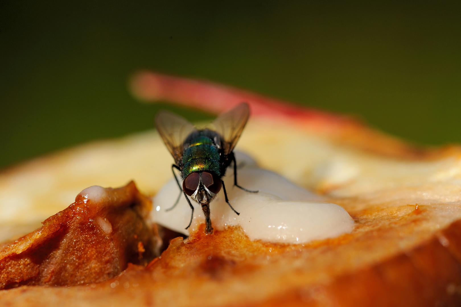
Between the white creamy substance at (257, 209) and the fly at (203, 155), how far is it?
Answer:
0.8 cm
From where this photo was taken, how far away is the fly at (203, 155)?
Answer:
5.4 cm
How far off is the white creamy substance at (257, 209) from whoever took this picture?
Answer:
4.8 cm
